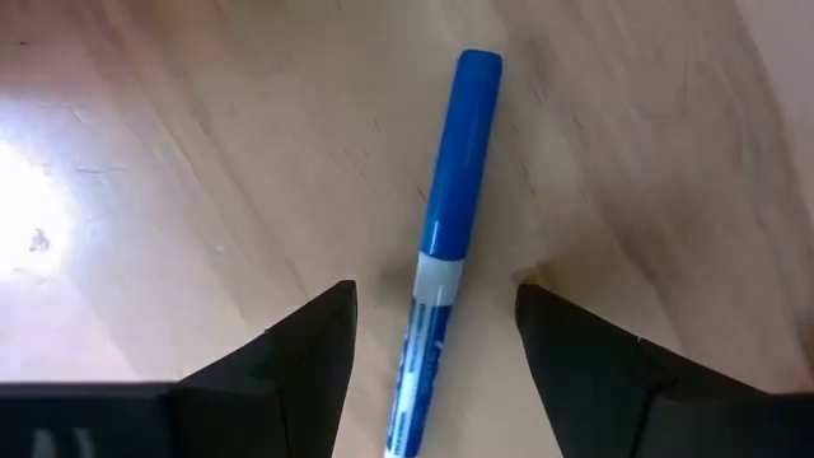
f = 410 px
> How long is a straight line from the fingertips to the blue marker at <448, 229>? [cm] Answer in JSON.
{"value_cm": 2.4}
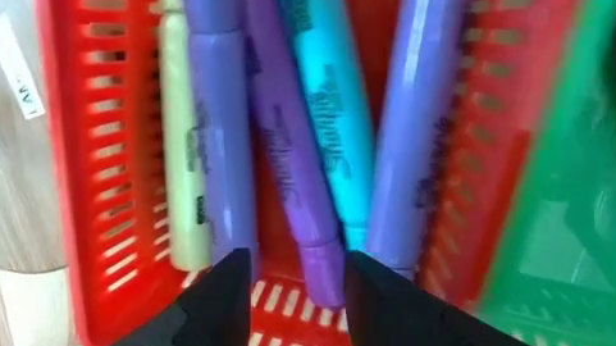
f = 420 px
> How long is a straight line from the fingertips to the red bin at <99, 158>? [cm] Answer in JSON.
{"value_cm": 7.2}
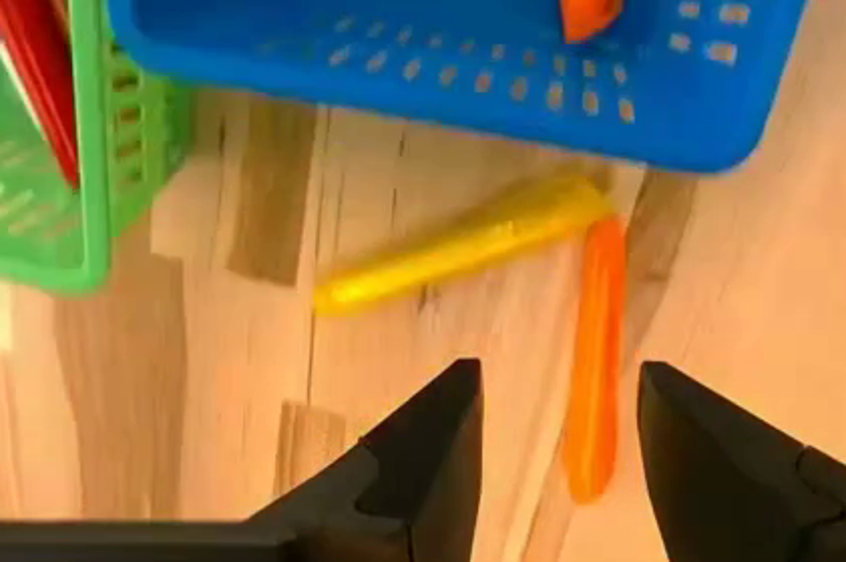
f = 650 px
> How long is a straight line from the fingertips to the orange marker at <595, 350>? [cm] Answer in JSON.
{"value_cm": 7.9}
